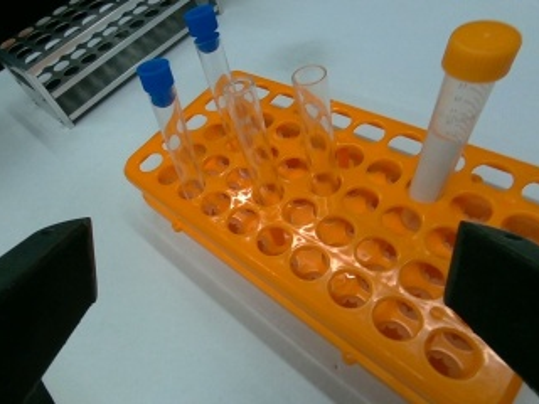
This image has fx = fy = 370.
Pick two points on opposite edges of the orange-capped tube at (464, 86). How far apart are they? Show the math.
Actual size ≈ 8.3 cm
Edges: (413, 197), (494, 21)
Size in the image = sqrt((494 - 413)^2 + (197 - 21)^2) = 194 px
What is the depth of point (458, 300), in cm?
8.6
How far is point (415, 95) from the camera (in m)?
0.290
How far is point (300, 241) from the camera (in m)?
0.184
